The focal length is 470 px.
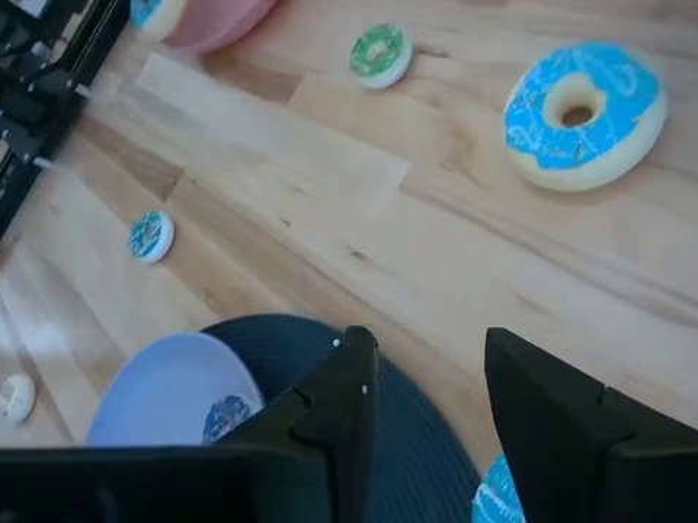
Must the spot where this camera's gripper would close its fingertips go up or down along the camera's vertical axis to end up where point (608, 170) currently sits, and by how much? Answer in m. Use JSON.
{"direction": "up", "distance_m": 0.065}

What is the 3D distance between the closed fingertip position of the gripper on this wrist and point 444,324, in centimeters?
17.2

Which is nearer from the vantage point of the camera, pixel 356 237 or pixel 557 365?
pixel 557 365

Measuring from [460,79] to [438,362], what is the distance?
19.0 cm

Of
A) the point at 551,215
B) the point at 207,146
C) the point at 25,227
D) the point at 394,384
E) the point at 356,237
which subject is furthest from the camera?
the point at 25,227

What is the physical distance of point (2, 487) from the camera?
0.037 metres

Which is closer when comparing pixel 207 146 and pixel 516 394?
pixel 516 394

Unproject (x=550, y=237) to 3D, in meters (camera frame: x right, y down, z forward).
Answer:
(0.112, -0.013, 0.254)

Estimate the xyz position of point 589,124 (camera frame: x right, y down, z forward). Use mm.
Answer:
(121, -69, 228)

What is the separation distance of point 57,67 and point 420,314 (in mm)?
609

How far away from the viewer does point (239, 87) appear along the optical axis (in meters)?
0.454

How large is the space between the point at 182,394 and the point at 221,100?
10.75 inches

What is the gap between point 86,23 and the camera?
0.643 metres

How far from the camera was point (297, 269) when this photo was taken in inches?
13.80

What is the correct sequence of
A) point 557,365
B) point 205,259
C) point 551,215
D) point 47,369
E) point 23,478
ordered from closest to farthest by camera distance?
point 23,478, point 557,365, point 551,215, point 205,259, point 47,369

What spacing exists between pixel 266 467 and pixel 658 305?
0.237 meters

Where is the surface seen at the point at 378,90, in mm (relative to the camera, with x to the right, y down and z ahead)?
(23, -129, 355)

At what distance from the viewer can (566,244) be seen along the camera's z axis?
248 millimetres

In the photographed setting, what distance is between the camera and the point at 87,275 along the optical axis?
0.510 m

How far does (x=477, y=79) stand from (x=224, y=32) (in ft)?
0.845

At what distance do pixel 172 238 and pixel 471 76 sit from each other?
0.971ft

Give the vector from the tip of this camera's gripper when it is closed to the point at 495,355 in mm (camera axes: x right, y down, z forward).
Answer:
(11, 0, -13)

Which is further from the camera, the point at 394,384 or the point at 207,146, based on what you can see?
the point at 207,146

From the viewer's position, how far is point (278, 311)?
0.349m

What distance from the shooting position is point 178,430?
1.173ft

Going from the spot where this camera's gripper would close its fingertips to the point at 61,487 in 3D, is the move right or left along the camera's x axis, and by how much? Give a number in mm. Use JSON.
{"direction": "left", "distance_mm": 40}

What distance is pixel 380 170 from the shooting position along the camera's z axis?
1.092 ft
